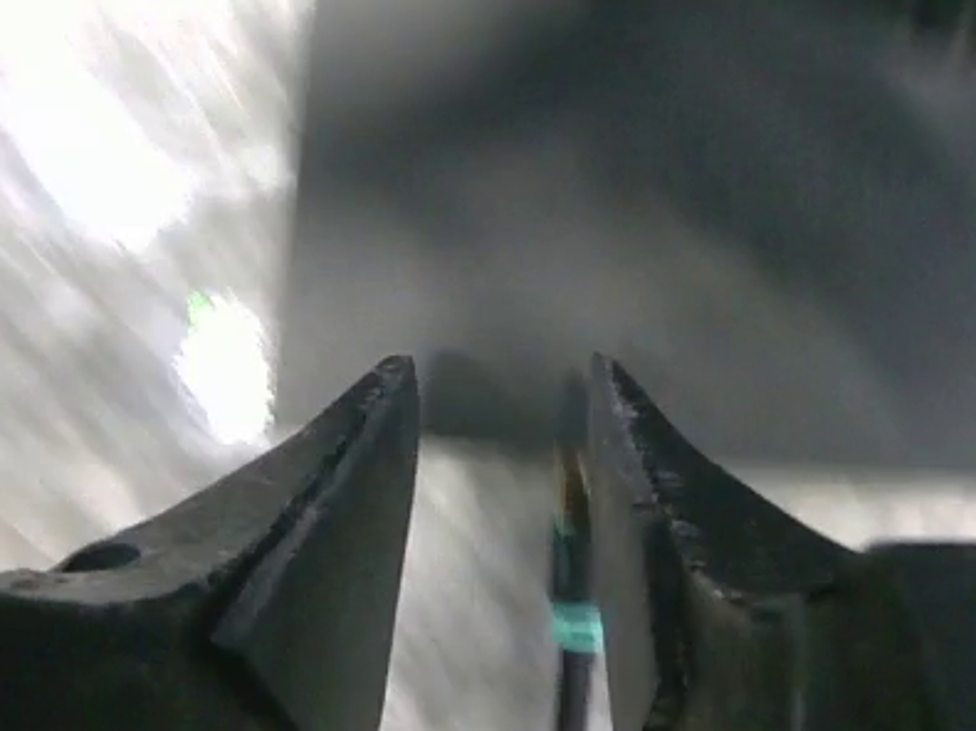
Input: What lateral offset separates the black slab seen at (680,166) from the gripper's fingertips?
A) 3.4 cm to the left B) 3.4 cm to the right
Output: B
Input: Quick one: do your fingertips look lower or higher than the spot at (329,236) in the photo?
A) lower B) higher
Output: A
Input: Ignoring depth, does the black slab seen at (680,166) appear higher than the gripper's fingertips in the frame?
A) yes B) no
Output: A
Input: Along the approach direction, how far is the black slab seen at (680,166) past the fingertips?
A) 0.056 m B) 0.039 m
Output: A
